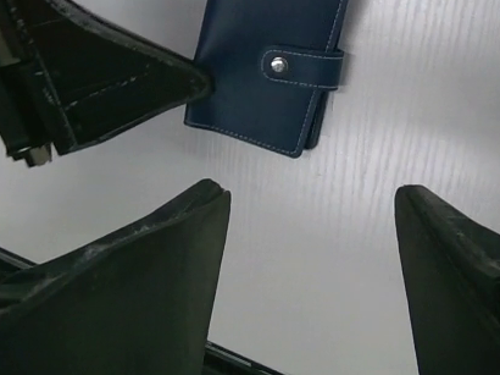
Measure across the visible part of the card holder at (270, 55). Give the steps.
Physical size ~ 8.4 cm
Edge pixels: (198, 39), (340, 69)
Size in pixels = sqrt((340 - 198)**2 + (69 - 39)**2) = 145 px
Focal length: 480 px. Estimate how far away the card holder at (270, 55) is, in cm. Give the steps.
Depth = focal length * physical size / size in pixels = 480 * 8.4 / 145 = 27.8 cm
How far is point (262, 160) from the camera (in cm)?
30.6
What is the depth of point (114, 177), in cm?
35.4
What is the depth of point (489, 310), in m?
0.068
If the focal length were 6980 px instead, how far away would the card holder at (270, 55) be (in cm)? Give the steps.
Depth = focal length * physical size / size in pixels = 6980 * 8.4 / 145 = 404.4 cm
